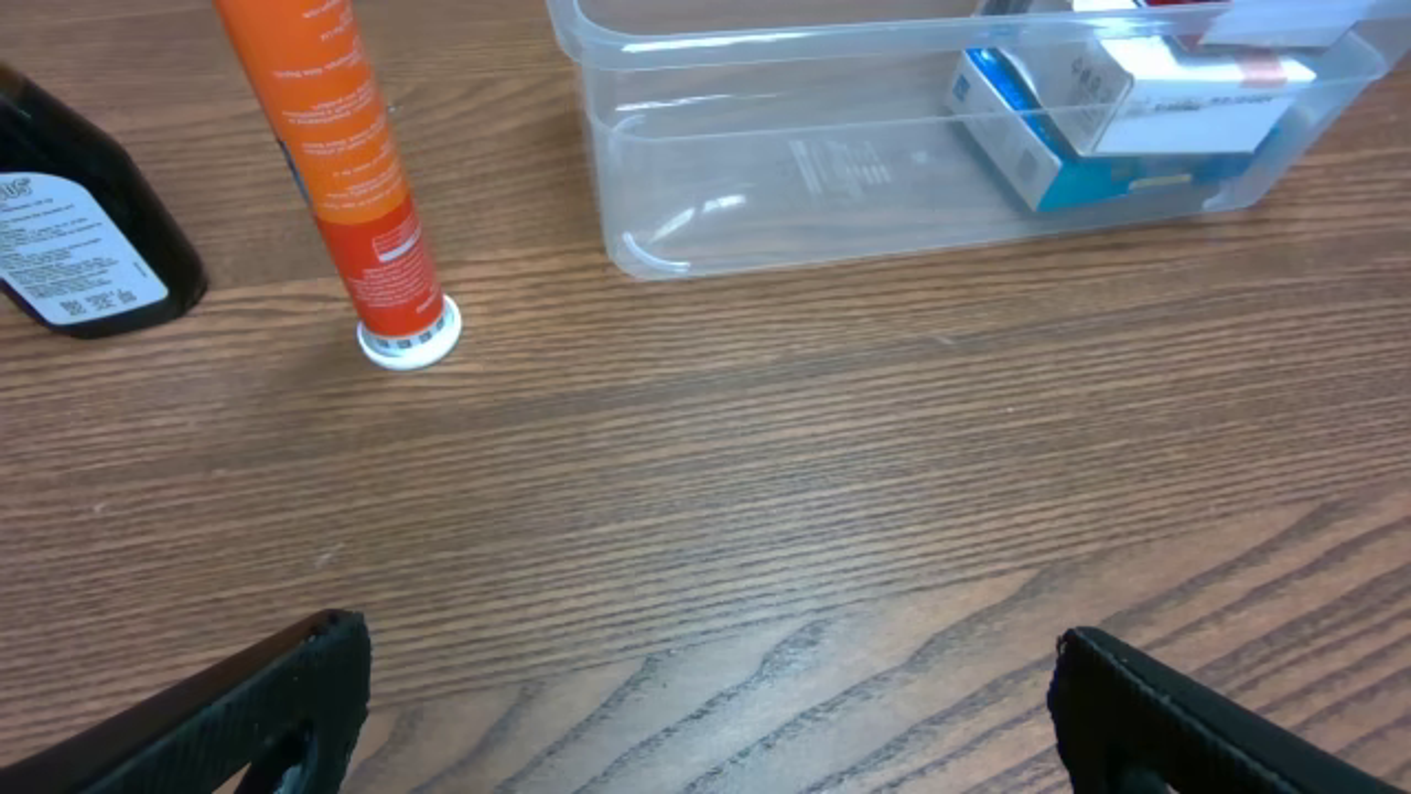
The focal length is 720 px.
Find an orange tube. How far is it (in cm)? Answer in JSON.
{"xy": [296, 36], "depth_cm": 15.5}
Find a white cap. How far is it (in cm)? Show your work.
Pixel: (413, 351)
Edge pixels: (366, 353), (461, 323)
Apparent size = √((461 − 366)² + (353 − 323)²) = 100 px
Physical size ≈ 3.2 cm
Depth = focal length × physical size ÷ apparent size = 720 × 3.2 ÷ 100 = 23.0 cm
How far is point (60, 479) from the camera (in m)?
0.213
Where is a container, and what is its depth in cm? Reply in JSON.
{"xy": [785, 153], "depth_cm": 22.9}
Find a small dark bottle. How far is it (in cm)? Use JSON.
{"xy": [100, 263], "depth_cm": 22.3}
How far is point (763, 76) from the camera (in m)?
0.202
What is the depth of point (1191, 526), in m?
0.224
